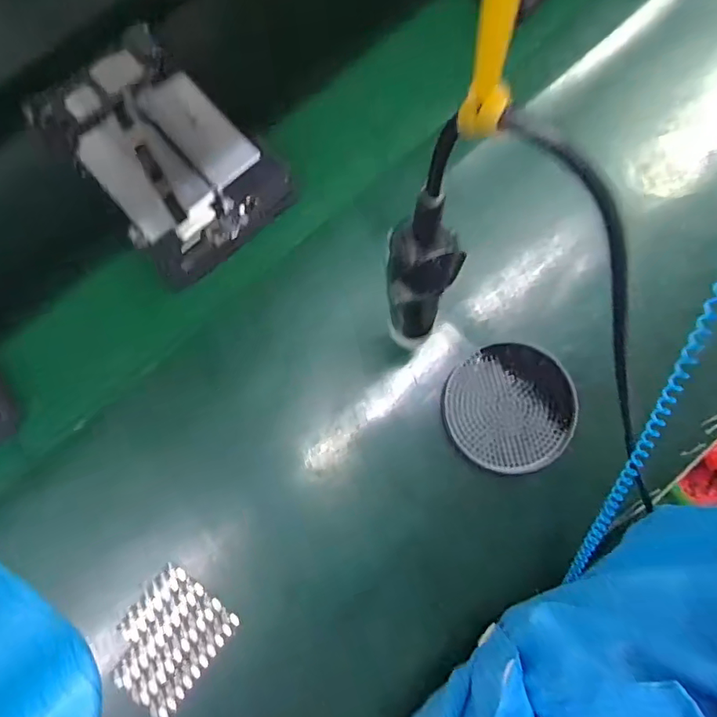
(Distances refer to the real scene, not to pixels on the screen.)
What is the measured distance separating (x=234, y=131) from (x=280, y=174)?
6.5cm

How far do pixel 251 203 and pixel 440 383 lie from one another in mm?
240

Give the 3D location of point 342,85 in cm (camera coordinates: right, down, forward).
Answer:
(-1.8, -32.0, 57.9)

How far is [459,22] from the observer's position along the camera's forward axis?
0.522 metres

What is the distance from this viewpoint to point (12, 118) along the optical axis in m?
0.502

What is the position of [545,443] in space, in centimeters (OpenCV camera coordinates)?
(16.5, 7.5, 43.4)

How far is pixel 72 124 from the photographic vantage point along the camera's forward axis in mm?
474

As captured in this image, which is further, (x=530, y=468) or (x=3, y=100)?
(x=3, y=100)

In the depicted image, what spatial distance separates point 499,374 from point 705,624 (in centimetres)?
25.4

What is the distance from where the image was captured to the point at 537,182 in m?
0.453

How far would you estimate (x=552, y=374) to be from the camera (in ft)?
1.425

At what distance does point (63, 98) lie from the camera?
48.1cm

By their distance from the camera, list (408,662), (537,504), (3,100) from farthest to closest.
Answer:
(3,100), (537,504), (408,662)

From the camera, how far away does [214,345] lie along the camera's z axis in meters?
0.478

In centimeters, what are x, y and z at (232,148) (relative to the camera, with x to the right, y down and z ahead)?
(-11.9, -19.9, 46.7)

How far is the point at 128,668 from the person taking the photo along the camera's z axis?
0.409 metres

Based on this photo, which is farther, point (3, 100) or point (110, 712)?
point (3, 100)

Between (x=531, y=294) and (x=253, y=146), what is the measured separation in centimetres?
30.0

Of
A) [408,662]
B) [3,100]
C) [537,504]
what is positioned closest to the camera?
[408,662]

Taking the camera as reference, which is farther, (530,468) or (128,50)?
(128,50)

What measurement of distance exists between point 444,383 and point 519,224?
170 mm

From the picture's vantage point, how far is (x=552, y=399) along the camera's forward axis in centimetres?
43.5

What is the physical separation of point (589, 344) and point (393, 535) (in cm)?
24.9
